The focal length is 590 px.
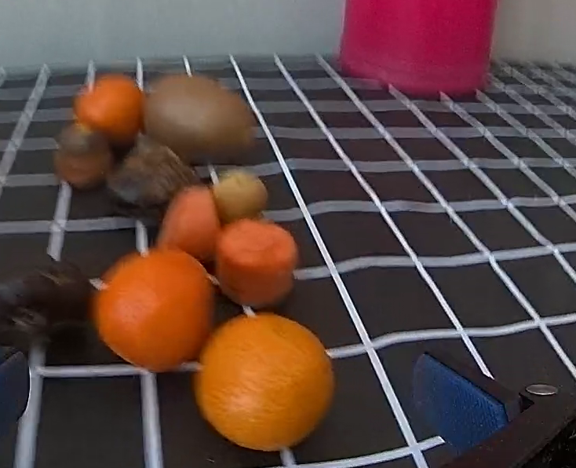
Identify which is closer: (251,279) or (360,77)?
(251,279)

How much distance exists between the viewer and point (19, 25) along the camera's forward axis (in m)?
0.458

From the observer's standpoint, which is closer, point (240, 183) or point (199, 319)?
point (199, 319)

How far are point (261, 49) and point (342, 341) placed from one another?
380mm

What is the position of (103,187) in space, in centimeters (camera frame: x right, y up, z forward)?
(-9.6, 2.4, 29.4)

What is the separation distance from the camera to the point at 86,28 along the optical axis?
476 mm

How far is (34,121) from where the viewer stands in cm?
35.6

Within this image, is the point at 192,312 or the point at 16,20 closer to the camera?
the point at 192,312

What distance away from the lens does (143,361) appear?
0.178 meters

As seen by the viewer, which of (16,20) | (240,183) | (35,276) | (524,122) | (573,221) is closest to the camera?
(35,276)

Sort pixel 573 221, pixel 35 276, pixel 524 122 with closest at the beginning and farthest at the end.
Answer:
pixel 35 276 → pixel 573 221 → pixel 524 122

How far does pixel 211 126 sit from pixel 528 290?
0.174 m

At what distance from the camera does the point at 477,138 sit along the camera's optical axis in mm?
385

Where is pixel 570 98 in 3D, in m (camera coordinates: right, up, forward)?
(0.264, 0.121, 0.488)

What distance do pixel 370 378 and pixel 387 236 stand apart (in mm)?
91

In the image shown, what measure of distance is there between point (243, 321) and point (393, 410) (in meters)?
0.059

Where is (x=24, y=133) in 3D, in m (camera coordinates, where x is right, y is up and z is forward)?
(-0.167, 0.064, 0.343)

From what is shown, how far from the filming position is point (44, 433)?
0.533ft

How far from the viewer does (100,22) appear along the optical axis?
0.477 meters

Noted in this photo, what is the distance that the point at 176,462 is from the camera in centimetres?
16.1

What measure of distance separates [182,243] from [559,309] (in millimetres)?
163

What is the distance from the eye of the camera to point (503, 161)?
1.177 feet

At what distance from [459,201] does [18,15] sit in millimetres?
399
